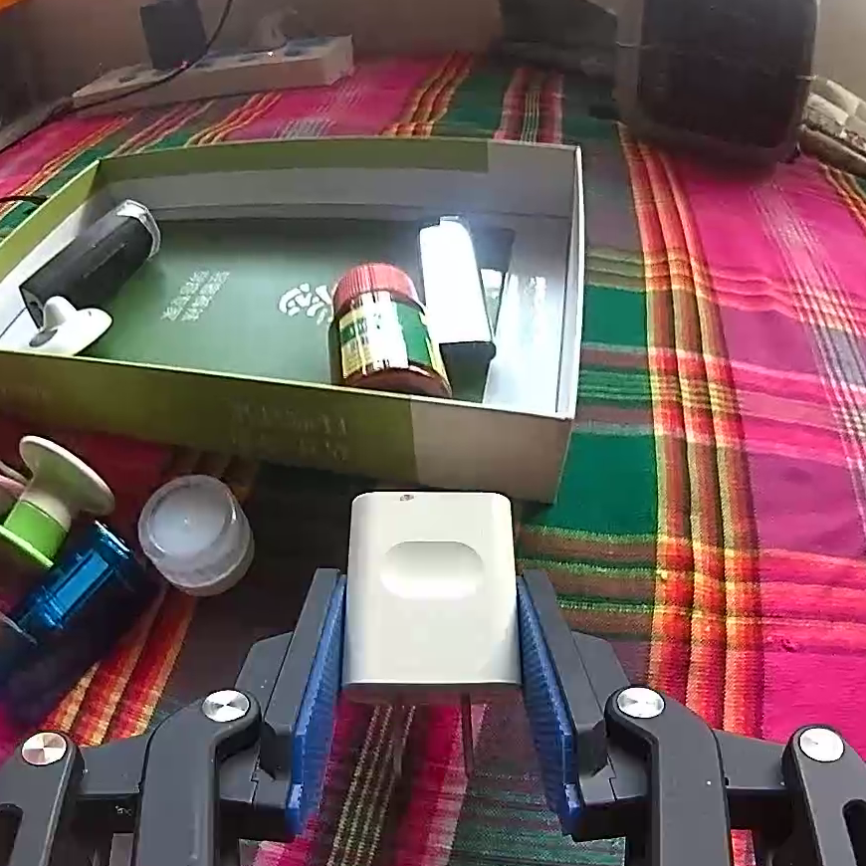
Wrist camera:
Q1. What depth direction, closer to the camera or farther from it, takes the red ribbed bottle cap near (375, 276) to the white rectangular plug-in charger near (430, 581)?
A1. Closer.

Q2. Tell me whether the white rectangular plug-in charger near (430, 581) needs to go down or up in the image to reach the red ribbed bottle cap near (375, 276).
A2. Up.

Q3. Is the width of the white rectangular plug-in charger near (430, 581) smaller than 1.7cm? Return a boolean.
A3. False

